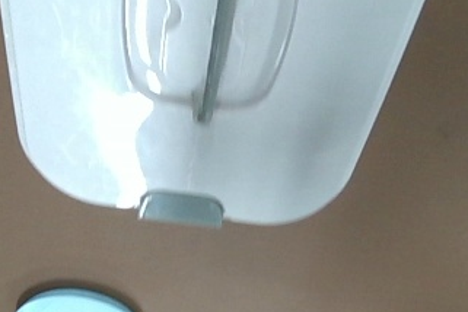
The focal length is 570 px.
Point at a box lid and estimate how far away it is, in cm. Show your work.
Location: (67, 29)
Endpoints: (5, 39), (408, 39)
Size in the image = 408 − 5 = 403 px
Actual size ≈ 24.1 cm
Depth = focal length × actual size ÷ size in the image = 570 × 24.1 ÷ 403 = 34.1 cm
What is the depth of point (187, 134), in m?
0.381
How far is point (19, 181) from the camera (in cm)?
62.6
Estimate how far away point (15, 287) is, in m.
0.762
